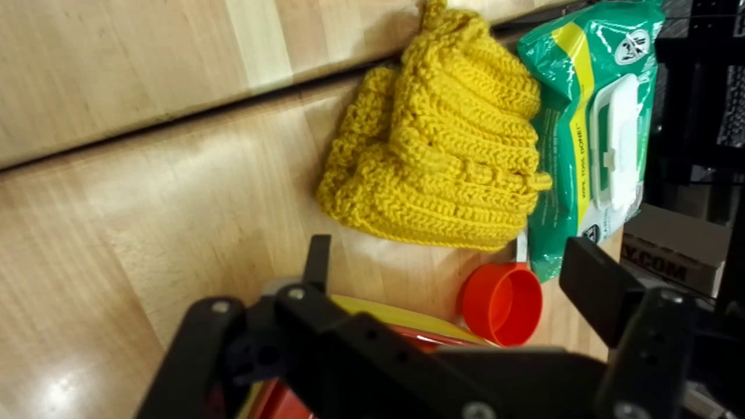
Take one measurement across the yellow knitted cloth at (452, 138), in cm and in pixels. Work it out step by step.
Physical span ≈ 15.2 cm
Endpoints: (406, 241), (496, 42)
Span in the image = sqrt((496 - 406)^2 + (241 - 42)^2) = 218 px
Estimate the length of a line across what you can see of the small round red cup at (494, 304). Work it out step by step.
Physical span ≈ 7.7 cm
Endpoints: (461, 304), (542, 304)
Span in the image = 542 - 461 = 81 px
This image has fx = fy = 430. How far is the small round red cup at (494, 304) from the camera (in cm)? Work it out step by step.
Distance from the camera = focal length * physical span / span in the image = 430 * 7.7 / 81 = 40.9 cm
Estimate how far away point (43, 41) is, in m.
0.193
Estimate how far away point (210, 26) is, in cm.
22.7
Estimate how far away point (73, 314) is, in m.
0.233
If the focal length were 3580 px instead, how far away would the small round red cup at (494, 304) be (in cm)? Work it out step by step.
Distance from the camera = focal length * physical span / span in the image = 3580 * 7.7 / 81 = 340.3 cm
